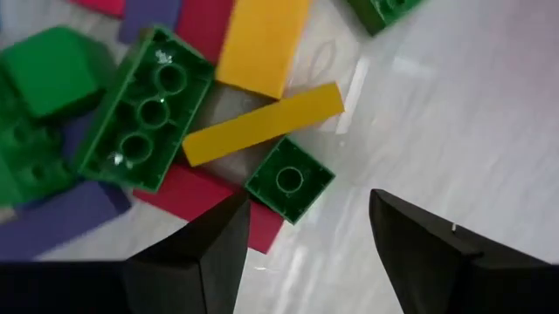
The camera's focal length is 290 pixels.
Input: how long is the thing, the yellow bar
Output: Approximately 3 inches
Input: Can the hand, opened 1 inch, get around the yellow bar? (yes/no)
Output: Yes
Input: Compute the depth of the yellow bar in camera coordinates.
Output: Approximately 5 inches
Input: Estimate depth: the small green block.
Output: Approximately 6 inches
